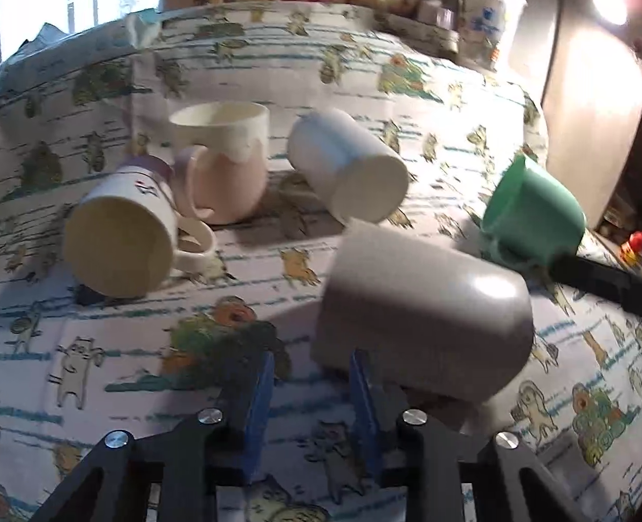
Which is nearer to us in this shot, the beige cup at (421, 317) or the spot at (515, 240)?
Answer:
the beige cup at (421, 317)
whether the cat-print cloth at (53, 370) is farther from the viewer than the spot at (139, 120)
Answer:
no
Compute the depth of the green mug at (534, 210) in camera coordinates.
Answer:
0.226 metres
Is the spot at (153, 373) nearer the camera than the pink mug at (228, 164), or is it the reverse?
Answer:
the spot at (153, 373)
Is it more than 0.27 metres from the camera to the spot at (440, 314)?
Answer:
no
